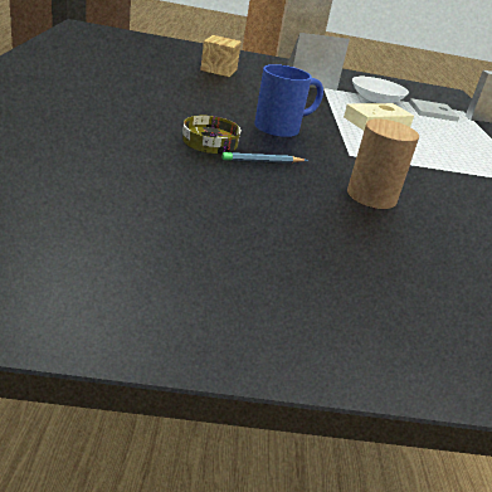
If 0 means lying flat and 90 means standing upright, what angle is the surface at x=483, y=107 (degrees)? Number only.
89
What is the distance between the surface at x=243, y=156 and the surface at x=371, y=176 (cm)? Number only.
16.5
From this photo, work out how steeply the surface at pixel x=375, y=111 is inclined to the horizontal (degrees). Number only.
3
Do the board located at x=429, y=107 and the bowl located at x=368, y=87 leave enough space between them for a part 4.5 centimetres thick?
no
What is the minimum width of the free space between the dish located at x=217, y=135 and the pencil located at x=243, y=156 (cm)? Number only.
1.3
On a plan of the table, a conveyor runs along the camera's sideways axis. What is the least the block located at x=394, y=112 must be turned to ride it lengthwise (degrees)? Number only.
27
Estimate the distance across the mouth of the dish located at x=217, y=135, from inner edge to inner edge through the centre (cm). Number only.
7.4
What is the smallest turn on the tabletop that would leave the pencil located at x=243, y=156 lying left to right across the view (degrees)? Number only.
13
